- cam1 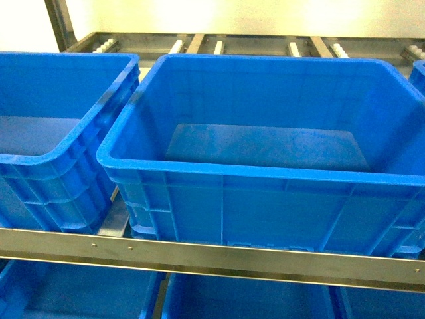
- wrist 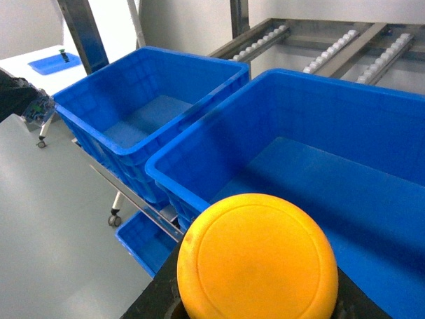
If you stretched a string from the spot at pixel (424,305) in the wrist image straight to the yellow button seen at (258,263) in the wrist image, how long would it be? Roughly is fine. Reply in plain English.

Approximately 41 centimeters.

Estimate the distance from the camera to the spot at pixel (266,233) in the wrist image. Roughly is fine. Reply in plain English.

About 7 centimeters.

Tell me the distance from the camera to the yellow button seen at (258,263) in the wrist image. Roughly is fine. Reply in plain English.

Roughly 6 centimeters.

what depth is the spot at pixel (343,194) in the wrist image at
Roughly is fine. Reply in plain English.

The depth is 48 centimeters.

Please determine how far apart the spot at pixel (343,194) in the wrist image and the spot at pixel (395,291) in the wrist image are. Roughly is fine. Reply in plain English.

It's about 17 centimeters.

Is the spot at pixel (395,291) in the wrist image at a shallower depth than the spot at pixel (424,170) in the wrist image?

yes

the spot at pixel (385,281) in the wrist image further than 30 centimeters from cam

yes

